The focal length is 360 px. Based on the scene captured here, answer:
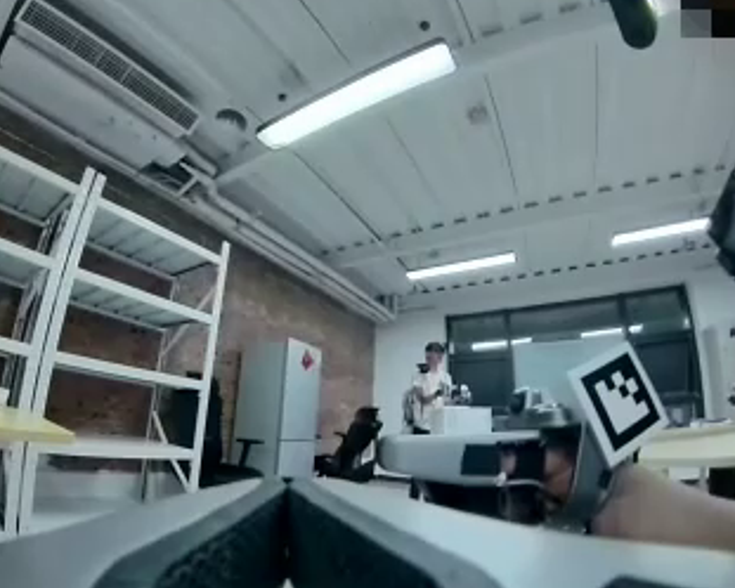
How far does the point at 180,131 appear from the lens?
202.1 cm

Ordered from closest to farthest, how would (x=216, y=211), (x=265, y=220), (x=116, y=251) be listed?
(x=116, y=251), (x=216, y=211), (x=265, y=220)

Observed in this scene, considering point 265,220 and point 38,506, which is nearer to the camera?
point 38,506

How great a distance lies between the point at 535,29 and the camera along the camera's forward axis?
1.626 metres

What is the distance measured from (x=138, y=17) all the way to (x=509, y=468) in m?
2.157

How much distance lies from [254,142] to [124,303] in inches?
59.79

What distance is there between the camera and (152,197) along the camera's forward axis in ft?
7.971

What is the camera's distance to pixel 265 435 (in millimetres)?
2569

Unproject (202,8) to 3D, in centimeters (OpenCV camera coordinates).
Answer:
(-80.8, -156.8, 149.2)

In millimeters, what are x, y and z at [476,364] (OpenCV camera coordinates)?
(1541, 981, 5010)

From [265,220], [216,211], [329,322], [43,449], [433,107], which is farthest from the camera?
[329,322]

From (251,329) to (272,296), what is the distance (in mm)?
486

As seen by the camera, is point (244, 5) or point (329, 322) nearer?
point (244, 5)

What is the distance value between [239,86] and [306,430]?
2.647 metres

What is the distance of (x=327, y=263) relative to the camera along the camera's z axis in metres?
4.160

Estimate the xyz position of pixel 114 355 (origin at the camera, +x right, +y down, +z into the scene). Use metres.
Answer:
(-1.658, 0.411, 1.965)

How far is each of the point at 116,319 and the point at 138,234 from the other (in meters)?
0.664

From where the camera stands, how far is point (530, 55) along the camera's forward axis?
5.469ft

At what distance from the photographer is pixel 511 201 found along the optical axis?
3.267 m

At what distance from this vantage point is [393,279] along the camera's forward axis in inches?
195.83

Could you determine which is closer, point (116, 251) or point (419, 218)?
point (116, 251)

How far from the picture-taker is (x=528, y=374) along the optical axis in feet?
15.376

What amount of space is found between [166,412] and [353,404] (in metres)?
2.831
